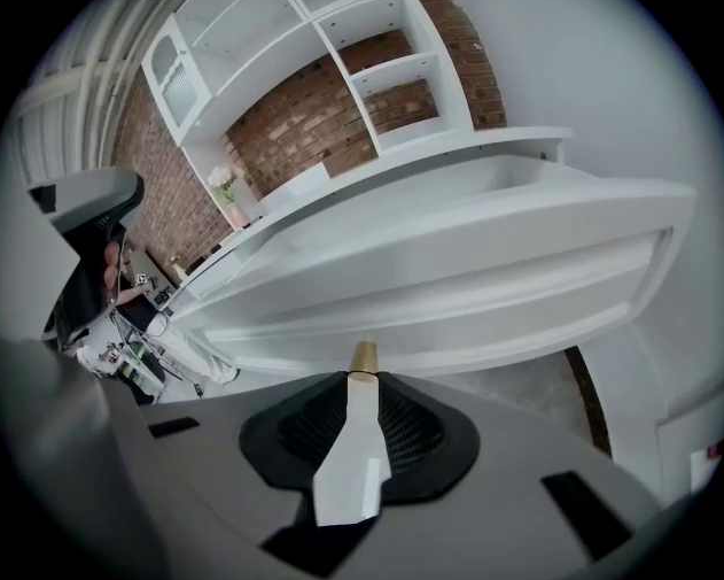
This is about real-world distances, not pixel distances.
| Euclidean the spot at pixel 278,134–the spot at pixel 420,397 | 42.7 inches |
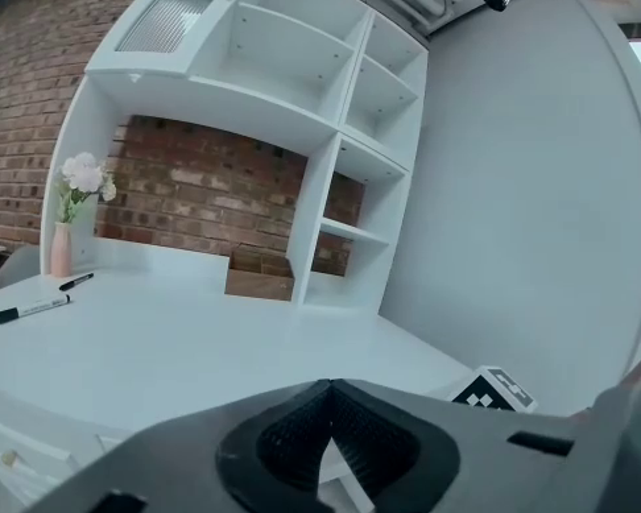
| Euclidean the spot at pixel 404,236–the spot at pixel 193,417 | 43.9 inches |
